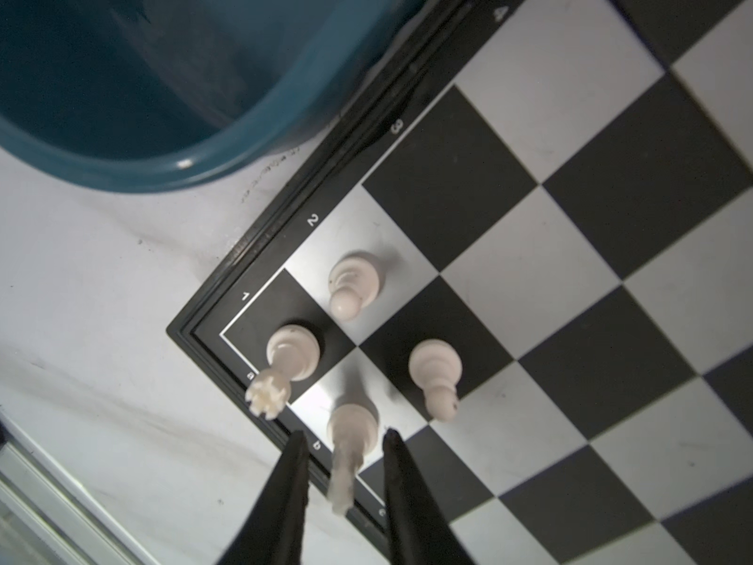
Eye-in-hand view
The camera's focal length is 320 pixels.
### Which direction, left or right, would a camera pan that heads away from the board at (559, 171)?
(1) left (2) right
(1)

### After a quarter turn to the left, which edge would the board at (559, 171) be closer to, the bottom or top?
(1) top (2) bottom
(1)

